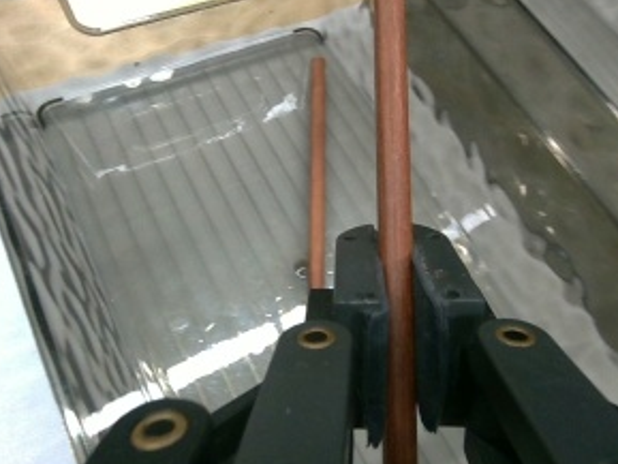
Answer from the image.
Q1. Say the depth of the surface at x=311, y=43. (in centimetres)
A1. 25.8 cm

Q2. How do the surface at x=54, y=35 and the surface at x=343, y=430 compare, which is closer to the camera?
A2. the surface at x=343, y=430

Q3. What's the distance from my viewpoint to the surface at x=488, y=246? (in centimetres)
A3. 20.5 cm

